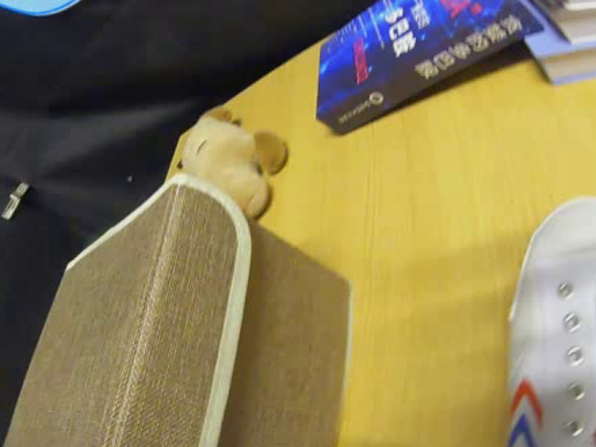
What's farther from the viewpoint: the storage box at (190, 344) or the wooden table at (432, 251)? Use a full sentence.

Between the storage box at (190, 344) and the wooden table at (432, 251), the one lying at greater depth is the wooden table.

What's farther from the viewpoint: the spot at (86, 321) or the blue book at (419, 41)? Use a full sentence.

Between the spot at (86, 321) and the blue book at (419, 41), the one lying at greater depth is the blue book at (419, 41).

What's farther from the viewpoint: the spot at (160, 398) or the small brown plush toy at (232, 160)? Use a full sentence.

Between the spot at (160, 398) and the small brown plush toy at (232, 160), the one lying at greater depth is the small brown plush toy at (232, 160).

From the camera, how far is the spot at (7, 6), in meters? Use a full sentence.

The camera is separated from the spot at (7, 6) by 0.633 meters.

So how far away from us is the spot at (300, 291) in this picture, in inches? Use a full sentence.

The camera is separated from the spot at (300, 291) by 11.9 inches.

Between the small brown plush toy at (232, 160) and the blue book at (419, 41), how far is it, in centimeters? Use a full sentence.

The distance of the blue book at (419, 41) from the small brown plush toy at (232, 160) is about 27.9 centimeters.

